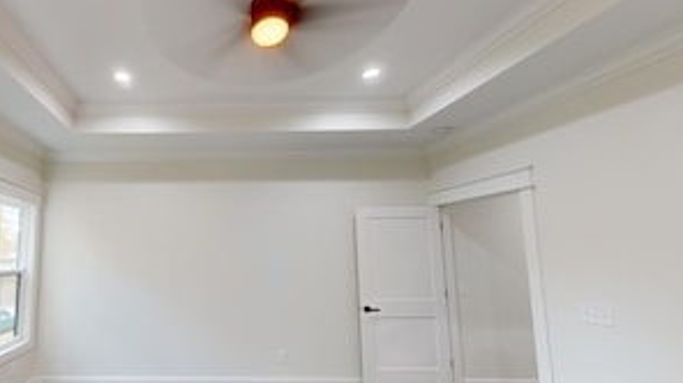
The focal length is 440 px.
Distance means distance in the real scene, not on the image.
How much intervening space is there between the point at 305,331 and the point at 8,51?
363 cm

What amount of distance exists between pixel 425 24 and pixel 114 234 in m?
3.28

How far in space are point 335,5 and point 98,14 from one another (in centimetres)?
134

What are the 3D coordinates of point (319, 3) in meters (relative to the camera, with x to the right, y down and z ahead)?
(-0.17, -0.92, 2.34)

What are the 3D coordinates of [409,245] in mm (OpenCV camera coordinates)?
(539, 583, 4910)

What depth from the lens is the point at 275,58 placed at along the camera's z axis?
3.03 metres

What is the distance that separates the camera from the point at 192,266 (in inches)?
168

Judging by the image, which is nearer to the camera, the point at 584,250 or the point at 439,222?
the point at 584,250

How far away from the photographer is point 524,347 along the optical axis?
17.0 ft

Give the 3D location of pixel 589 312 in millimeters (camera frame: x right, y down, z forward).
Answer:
(1408, 797, 3395)

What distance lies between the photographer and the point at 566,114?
3.62m

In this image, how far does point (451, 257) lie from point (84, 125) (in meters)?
3.85

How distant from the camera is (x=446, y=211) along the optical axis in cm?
513

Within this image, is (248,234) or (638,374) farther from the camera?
(248,234)

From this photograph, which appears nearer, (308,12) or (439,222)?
(308,12)

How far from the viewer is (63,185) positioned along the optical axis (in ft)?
13.0

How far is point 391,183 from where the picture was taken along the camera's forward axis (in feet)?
16.7

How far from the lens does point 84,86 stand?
3140 millimetres

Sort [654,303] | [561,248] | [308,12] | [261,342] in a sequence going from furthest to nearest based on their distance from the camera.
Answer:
[261,342]
[561,248]
[654,303]
[308,12]

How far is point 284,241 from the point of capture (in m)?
4.63

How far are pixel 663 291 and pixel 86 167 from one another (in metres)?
4.47

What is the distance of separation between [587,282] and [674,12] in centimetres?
155

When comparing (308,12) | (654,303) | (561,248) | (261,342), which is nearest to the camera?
(308,12)
